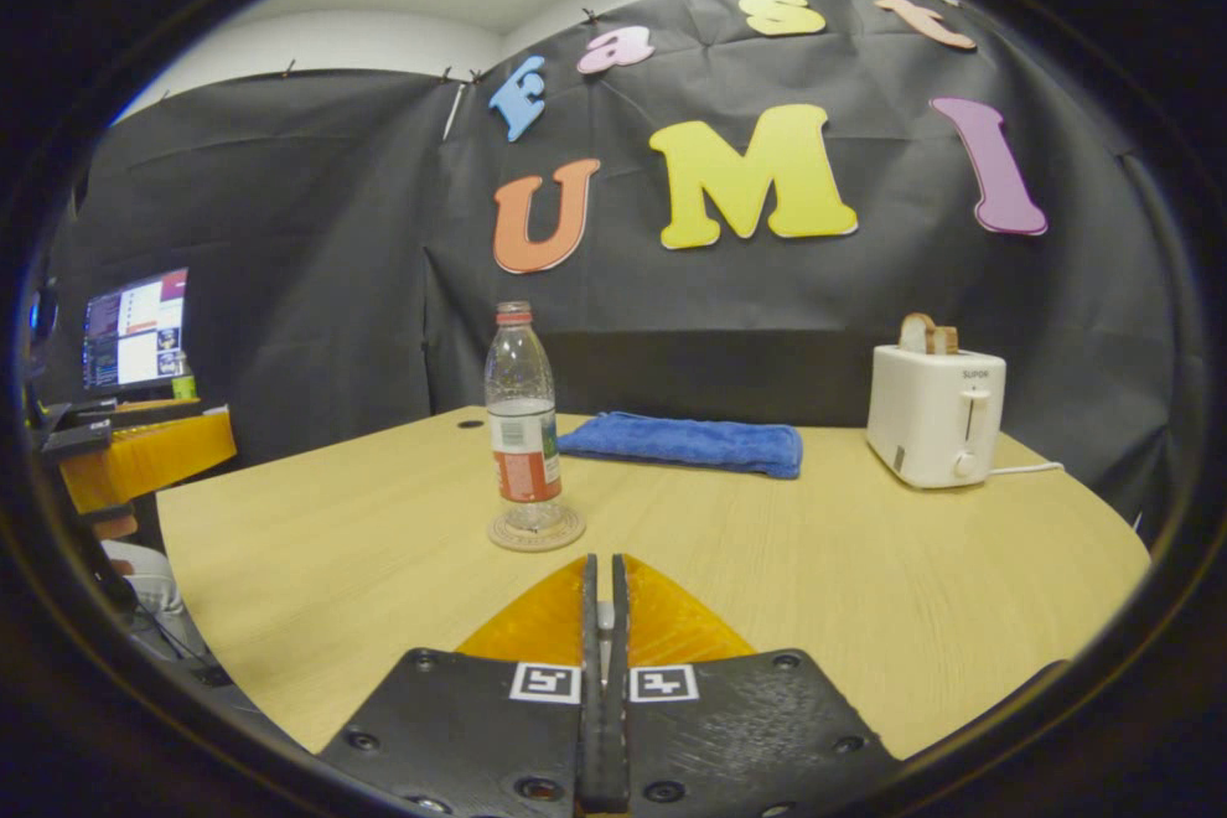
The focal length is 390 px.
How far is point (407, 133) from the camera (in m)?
0.951
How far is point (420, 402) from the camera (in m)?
1.050
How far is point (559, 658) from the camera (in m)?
0.075
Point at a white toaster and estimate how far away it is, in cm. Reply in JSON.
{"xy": [935, 414], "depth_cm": 31.3}
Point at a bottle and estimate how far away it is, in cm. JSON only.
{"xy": [522, 408], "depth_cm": 31.4}
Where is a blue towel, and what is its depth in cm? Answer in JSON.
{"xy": [621, 435], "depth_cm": 56.8}
